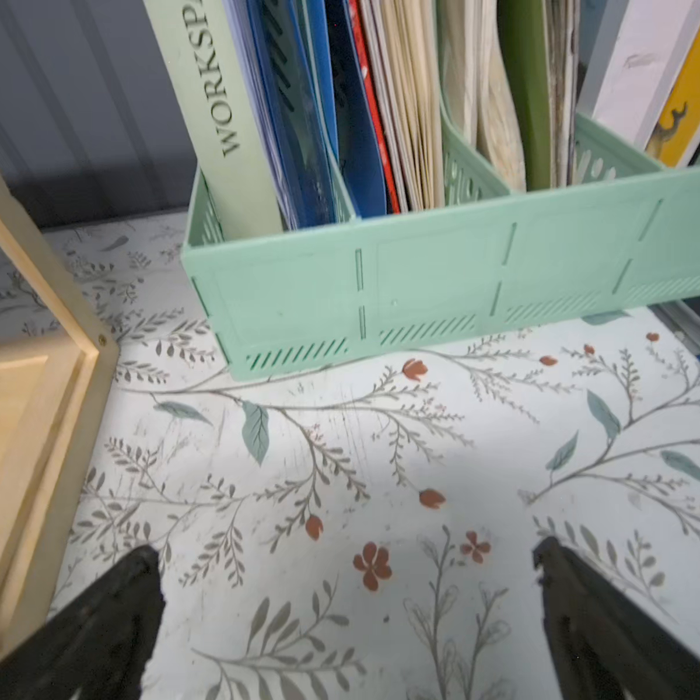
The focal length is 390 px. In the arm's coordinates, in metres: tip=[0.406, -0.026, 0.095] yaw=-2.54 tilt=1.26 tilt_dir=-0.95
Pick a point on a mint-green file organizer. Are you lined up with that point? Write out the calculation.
Mint-green file organizer: at (479, 285)
Spot straight below the gripper: (370, 649)
Gap right in the image: about 0.071 m
Gap up in the image: about 0.160 m
Image right, in the arm's axes = (cos(yaw), sin(yaw)) = (cos(-2.54), sin(-2.54)) = (-0.824, -0.566)
Image up, in the arm's axes = (-sin(yaw), cos(yaw)) = (0.566, -0.824)
Move = gap right * image right + gap up * image up = 0.071 * (-0.824, -0.566) + 0.160 * (0.566, -0.824) = (0.032, -0.172) m
Goal = tip + move = (0.406, -0.026) + (0.032, -0.172) = (0.438, -0.198) m
Length of the move = sqrt(0.032^2 + (-0.172)^2) = 0.175 m
Lined up (within 0.02 m)? 0.175 >= 0.02, so no
